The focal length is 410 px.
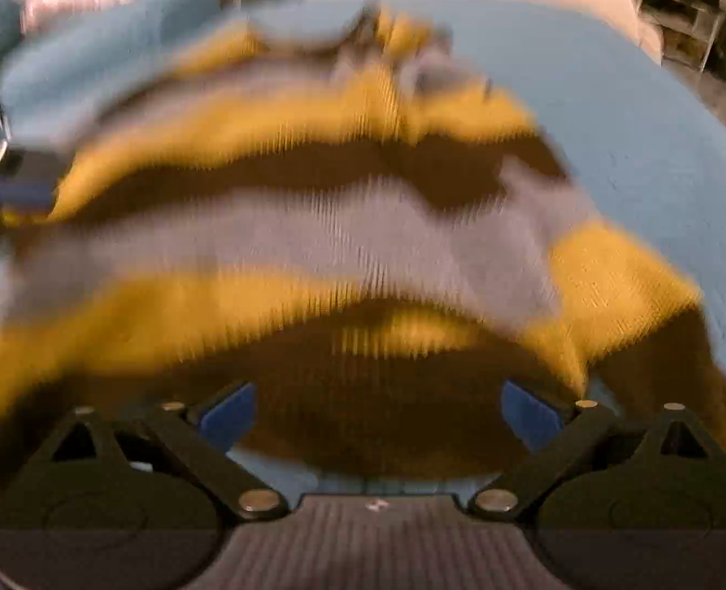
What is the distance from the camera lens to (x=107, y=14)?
51.7 cm

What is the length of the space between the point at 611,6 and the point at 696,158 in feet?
2.696

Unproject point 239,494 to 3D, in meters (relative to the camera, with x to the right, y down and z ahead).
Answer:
(-0.021, 0.033, 0.059)

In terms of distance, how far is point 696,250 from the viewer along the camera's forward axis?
0.590 feet

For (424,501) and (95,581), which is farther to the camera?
(424,501)

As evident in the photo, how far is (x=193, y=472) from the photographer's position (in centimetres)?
6.4

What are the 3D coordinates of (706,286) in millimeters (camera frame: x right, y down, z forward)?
(194, -5, 166)

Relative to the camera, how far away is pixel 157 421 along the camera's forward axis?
82mm

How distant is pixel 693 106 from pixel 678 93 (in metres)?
0.026

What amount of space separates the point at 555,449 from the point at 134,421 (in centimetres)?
9.3

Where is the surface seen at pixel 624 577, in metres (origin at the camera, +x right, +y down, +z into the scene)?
(0.033, 0.036, 0.033)

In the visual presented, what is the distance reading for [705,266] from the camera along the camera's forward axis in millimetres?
173

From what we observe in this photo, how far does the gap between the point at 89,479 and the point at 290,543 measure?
39mm

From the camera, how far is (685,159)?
23.0 cm

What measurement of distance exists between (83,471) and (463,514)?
0.067 meters

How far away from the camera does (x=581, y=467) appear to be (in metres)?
0.066

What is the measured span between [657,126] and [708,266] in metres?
0.164

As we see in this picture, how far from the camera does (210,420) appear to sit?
0.309 ft

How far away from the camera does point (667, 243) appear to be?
0.185m
